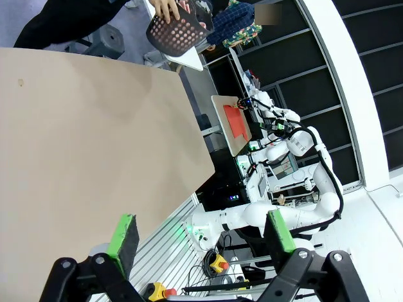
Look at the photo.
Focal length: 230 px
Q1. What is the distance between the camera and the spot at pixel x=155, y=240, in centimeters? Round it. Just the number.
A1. 89

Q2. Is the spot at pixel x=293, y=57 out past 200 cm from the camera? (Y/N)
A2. Y

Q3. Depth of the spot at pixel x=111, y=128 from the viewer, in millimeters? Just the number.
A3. 664

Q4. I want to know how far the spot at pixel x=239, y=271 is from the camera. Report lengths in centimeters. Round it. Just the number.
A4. 131

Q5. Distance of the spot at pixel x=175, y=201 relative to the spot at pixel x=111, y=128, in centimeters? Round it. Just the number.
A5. 36

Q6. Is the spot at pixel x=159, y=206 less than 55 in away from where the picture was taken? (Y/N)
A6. Y

